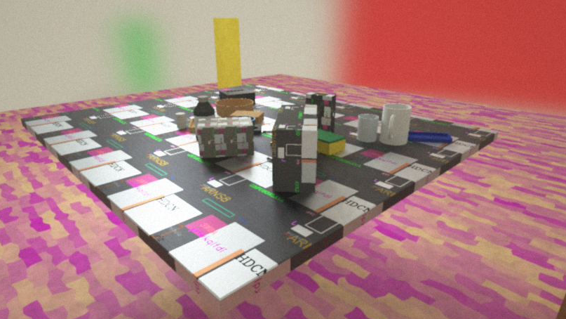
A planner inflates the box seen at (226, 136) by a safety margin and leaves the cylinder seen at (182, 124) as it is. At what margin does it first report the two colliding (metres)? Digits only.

0.208

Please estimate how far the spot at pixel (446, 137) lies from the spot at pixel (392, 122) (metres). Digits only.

0.234

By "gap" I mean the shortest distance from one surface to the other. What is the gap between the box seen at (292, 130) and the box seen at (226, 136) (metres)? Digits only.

0.072

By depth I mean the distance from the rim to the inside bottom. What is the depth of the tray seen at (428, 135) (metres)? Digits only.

0.010

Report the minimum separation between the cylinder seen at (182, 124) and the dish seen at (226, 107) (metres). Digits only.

0.164

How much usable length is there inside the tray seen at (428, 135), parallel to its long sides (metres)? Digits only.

0.122

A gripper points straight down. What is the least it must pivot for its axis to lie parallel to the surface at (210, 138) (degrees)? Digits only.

0

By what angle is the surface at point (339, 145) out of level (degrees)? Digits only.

90

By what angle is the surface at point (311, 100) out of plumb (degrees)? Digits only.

0

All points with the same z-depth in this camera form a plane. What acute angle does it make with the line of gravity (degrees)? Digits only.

21

